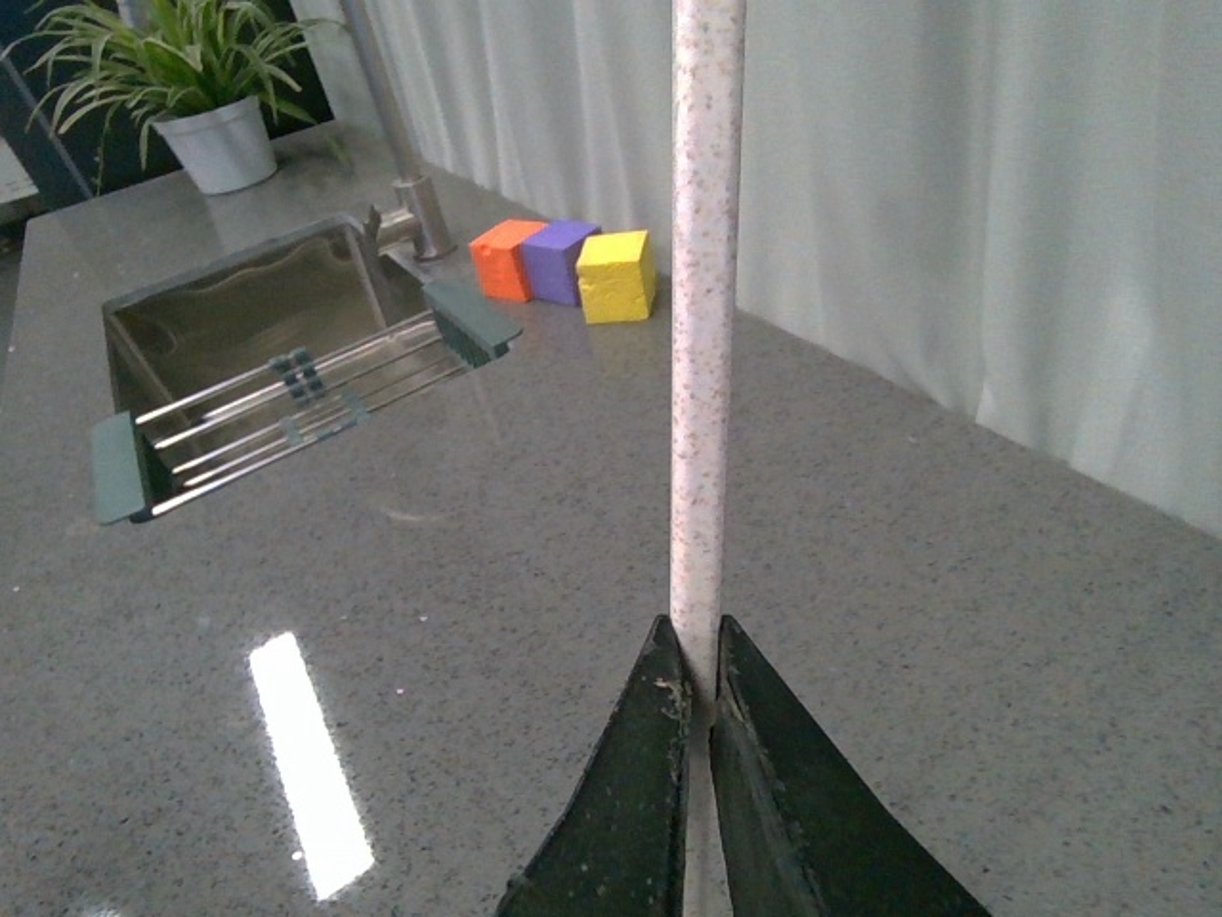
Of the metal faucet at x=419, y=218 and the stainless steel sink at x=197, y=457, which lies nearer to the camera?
stainless steel sink
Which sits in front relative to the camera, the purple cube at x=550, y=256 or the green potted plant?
purple cube
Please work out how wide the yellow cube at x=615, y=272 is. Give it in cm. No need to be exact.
7
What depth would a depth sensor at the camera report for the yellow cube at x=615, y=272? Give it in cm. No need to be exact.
68
